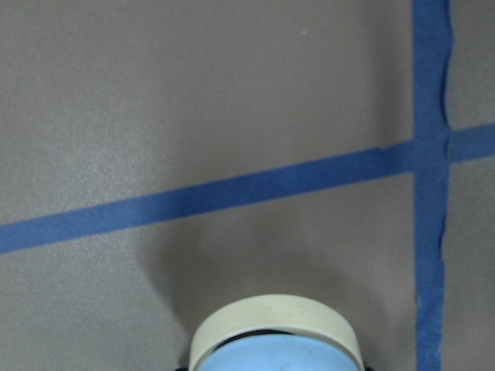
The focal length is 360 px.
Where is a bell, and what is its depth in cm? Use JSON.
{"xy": [274, 352], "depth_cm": 11.0}
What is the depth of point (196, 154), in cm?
11.6
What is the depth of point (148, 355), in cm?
16.4
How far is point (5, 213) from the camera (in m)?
0.127
